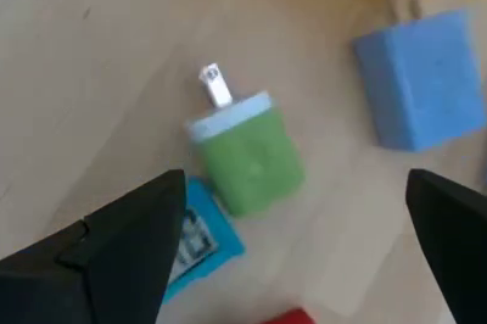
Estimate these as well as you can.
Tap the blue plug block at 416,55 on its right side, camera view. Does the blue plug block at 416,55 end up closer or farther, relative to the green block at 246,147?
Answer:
closer
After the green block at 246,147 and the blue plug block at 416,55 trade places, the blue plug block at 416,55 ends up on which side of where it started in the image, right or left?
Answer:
left
